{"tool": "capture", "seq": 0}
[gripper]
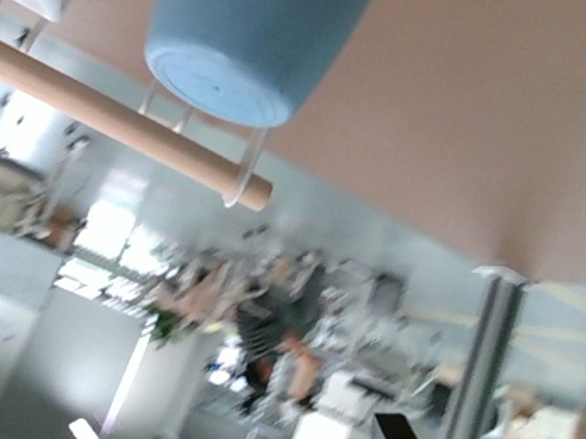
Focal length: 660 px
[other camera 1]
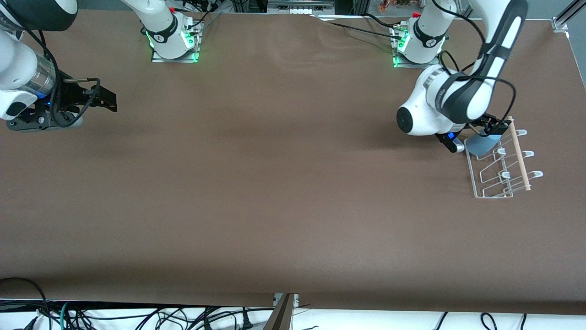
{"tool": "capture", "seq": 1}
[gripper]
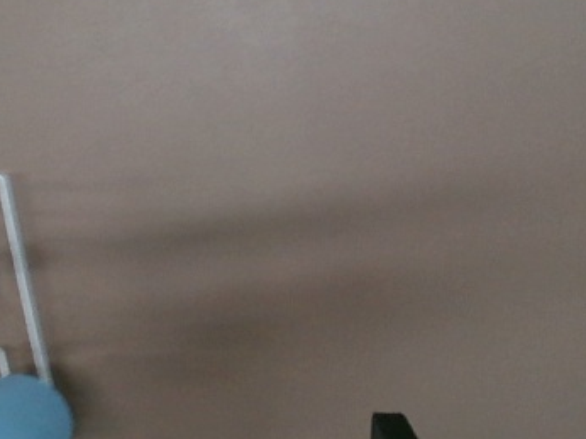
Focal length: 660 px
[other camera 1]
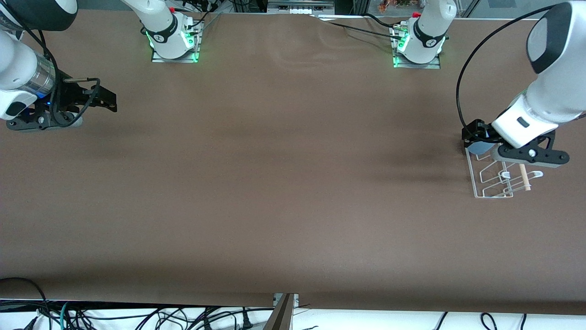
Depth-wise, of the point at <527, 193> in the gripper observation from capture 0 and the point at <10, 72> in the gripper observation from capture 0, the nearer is the point at <10, 72> in the gripper observation from capture 0.
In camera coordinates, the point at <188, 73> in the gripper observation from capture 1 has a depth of 482 millimeters.
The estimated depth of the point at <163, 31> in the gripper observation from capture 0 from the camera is 234 millimeters.
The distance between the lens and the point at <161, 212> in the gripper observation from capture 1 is 502 millimeters.
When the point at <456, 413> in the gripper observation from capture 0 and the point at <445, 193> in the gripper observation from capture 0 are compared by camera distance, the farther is the point at <456, 413> in the gripper observation from capture 0.
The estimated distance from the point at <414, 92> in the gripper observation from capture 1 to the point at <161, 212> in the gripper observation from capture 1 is 211 millimeters.
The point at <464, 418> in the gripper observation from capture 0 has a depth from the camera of 931 millimeters.
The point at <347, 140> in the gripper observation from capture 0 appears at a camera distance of 656 millimeters.
